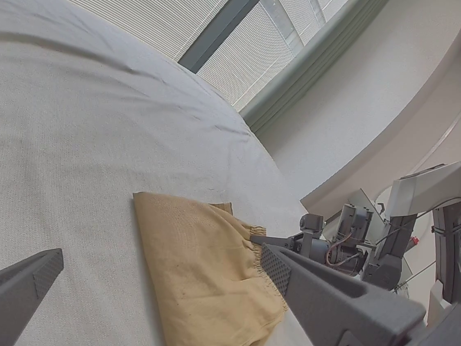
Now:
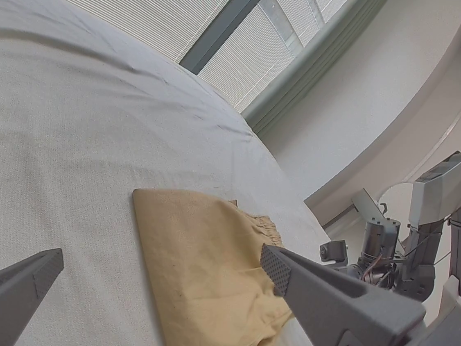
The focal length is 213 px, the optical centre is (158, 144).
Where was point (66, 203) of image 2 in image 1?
[64, 207]
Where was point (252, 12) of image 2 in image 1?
[253, 9]
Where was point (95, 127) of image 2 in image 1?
[92, 131]
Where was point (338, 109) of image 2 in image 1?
[337, 109]
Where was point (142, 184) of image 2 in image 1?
[138, 187]
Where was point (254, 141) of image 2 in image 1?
[251, 141]
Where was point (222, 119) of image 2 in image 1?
[221, 119]
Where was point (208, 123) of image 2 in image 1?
[205, 123]
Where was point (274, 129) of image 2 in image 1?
[273, 127]
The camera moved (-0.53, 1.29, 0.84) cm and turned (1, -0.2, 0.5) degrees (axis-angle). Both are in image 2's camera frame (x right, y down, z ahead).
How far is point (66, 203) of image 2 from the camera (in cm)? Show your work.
Match in image 1: (64, 207)
Lens distortion: too large to triangulate
Depth by eye ~ 21.9 cm
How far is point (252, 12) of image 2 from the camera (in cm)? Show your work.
Match in image 1: (253, 9)
Lens distortion: too large to triangulate
Depth by eye ~ 121.2 cm
